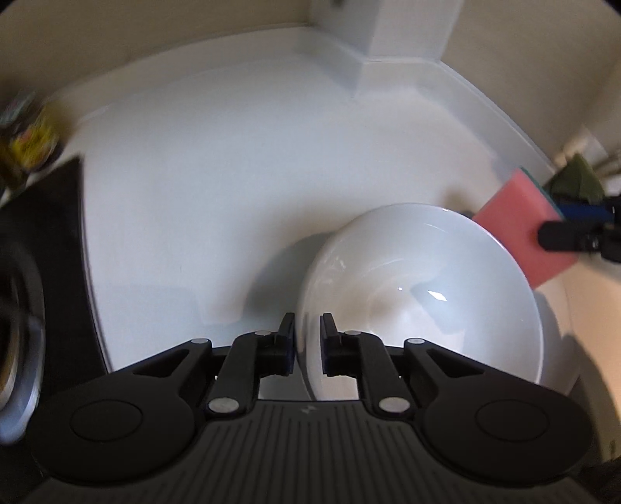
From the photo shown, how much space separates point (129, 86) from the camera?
0.955 ft

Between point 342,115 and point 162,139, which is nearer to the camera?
point 162,139

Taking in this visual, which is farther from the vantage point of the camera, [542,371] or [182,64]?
[182,64]

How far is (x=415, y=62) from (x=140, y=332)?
0.463 metres

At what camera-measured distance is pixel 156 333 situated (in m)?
0.184

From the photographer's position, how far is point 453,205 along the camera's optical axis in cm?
27.8

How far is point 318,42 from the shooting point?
1.156ft

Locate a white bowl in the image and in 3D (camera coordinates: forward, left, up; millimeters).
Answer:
(422, 294), at (199, -81, -29)

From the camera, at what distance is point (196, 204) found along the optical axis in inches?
9.41

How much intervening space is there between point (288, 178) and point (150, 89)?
0.267 meters

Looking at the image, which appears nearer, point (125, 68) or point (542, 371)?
point (542, 371)

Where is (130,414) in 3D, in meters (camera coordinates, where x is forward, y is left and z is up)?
(0.050, 0.042, -0.037)

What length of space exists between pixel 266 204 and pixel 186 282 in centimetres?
9.5

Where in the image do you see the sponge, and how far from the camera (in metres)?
(523,232), 0.154 metres

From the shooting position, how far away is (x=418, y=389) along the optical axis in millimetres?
73

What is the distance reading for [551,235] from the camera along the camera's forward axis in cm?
13.4

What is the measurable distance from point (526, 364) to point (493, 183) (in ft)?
0.868

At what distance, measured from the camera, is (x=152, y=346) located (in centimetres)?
18.0

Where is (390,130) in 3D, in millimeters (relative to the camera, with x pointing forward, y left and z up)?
(322, -97, 151)
